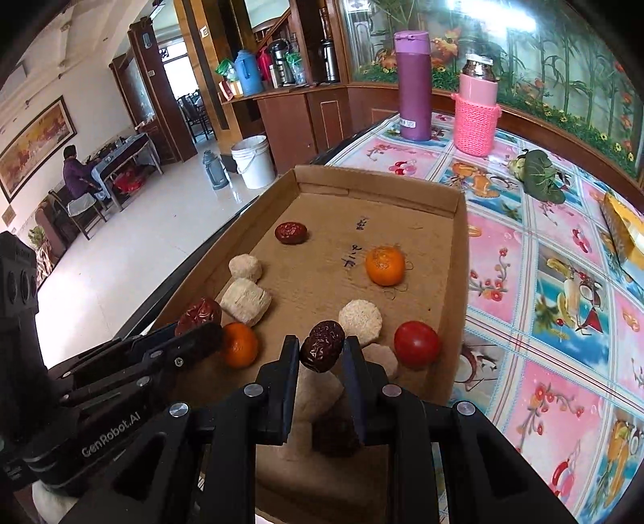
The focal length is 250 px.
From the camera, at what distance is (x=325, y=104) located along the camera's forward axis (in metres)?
1.17

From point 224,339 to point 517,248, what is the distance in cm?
29.0

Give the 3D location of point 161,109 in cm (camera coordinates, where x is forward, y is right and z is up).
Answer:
(223.1, -210.1, 226.1)

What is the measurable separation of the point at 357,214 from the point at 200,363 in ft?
0.69

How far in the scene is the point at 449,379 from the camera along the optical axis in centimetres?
11.4

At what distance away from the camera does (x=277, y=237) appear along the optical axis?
0.796 feet

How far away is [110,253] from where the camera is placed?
1813mm

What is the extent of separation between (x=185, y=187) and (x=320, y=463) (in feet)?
9.11

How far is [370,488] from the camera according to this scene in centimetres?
10.7

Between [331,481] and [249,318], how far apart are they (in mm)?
128

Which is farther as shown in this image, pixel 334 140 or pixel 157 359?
pixel 334 140

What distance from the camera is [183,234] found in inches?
65.69

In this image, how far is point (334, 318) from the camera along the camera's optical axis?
185mm

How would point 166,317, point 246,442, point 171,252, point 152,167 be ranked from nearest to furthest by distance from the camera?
point 246,442 < point 166,317 < point 171,252 < point 152,167

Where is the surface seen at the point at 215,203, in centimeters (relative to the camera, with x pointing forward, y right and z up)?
(184.8, -84.2, 61.2)

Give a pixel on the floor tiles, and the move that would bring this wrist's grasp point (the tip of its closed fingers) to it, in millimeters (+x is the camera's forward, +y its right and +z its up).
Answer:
(133,257), offset (1520, -1548, 209)

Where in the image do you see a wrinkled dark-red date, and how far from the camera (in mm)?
[322,350], 113 mm

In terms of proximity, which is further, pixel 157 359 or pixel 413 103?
pixel 413 103

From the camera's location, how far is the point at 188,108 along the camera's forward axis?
294.1 centimetres

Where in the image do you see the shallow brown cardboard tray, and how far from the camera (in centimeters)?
[450, 201], 22.2 centimeters
